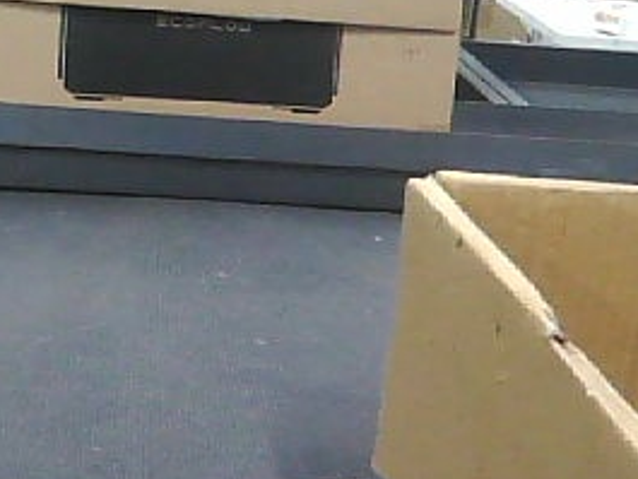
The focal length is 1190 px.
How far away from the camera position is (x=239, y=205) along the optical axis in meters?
1.043

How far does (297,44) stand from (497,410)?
656 mm

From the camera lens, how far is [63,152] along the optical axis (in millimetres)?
1014

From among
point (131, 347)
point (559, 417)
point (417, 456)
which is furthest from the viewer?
point (131, 347)

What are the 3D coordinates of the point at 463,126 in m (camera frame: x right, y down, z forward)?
(0.134, -0.107, 1.139)

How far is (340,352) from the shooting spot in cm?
79.6

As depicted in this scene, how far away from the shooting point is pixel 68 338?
77.4cm

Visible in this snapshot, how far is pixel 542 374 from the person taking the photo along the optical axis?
38.0 centimetres

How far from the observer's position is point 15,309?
80.6 centimetres

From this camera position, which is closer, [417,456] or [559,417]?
[559,417]

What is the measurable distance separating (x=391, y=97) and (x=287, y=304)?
0.277 metres

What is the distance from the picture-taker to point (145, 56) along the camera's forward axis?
3.298 ft

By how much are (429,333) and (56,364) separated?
0.319 m

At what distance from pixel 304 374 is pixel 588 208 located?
261 mm

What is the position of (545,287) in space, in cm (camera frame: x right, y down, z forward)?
(10.5, 2.2, 57.3)

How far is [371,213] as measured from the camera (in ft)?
3.481

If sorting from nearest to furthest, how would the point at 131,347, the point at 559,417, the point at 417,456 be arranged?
the point at 559,417 < the point at 417,456 < the point at 131,347

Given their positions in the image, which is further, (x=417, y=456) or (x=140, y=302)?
(x=140, y=302)

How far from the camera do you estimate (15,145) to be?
3.276ft

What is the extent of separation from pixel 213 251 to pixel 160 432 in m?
0.282

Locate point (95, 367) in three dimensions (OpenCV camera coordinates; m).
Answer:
(-0.140, 0.080, 0.739)

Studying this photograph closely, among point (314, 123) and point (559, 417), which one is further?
point (314, 123)

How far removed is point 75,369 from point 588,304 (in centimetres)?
32.2
